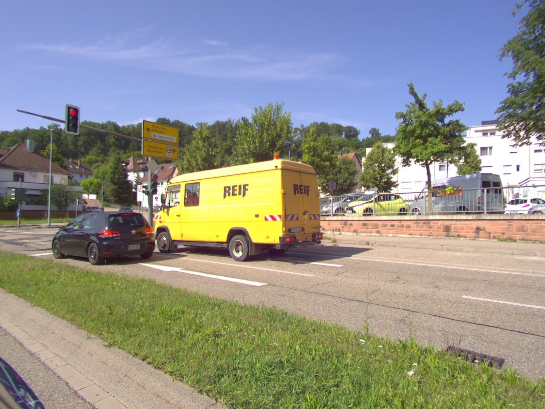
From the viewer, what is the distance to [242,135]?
22.9m

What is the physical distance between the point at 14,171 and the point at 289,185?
58128mm

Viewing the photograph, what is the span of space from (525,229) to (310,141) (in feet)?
54.6

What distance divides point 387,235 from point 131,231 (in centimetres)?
1098

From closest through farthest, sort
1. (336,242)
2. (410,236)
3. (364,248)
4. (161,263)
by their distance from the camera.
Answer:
1. (161,263)
2. (364,248)
3. (336,242)
4. (410,236)

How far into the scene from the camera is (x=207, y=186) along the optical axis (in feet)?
34.9

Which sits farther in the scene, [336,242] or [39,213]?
[39,213]

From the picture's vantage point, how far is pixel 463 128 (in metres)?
16.3

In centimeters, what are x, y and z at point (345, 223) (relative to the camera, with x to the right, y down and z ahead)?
(364, 91, 1689)

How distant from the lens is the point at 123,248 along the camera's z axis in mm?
9281

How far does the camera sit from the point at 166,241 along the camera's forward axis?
11.9 m

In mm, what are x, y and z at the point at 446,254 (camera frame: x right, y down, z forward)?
(5361, 1500, 10453)

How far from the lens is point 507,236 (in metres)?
12.6

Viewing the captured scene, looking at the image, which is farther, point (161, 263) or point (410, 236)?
point (410, 236)

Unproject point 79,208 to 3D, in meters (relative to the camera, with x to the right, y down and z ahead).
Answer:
(-31.04, 0.63, 55.03)

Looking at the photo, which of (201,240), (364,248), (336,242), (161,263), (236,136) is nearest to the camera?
(161,263)

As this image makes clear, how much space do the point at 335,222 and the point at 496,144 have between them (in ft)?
142

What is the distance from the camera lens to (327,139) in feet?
90.4

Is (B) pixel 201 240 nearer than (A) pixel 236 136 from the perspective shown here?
Yes

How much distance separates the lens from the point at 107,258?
9.17m

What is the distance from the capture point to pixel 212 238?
1041 centimetres

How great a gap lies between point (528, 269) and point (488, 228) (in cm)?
571

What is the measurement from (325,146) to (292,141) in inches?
219
